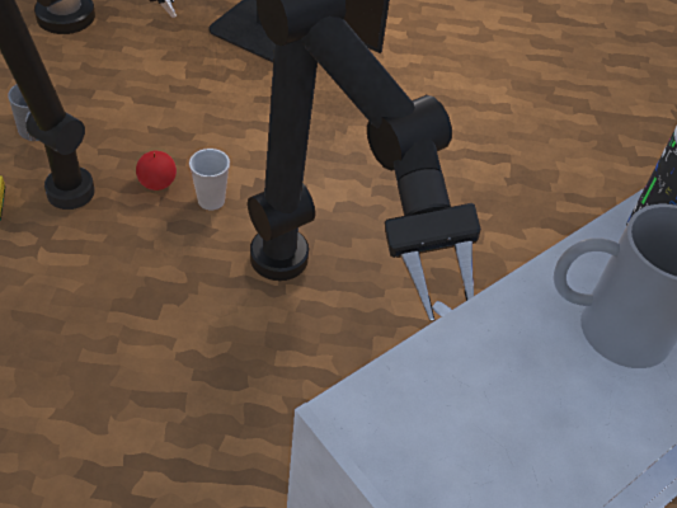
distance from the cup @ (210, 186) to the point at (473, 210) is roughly 0.59 m
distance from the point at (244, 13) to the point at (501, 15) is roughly 0.62 m
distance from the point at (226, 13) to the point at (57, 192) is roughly 0.67 m
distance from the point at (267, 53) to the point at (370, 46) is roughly 0.24 m
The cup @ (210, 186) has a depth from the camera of 1.50 m.
